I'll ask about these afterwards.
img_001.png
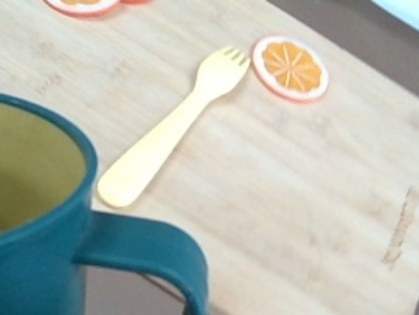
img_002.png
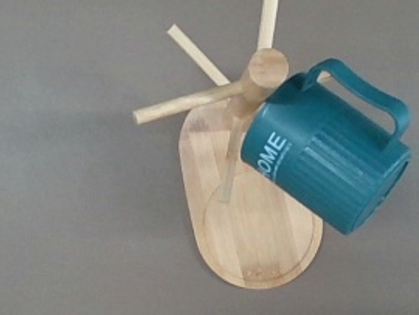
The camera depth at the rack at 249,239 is 64.3 cm.
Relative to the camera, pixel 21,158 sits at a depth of 64.3 cm.
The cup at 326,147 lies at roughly 40.3 cm from the camera.
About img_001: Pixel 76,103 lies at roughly 36.1 cm from the camera.
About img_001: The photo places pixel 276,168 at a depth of 38.1 cm.
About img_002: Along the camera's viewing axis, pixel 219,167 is 64.4 cm out.
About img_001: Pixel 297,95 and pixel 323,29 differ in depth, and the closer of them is pixel 297,95.
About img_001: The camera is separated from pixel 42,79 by 36.3 cm.
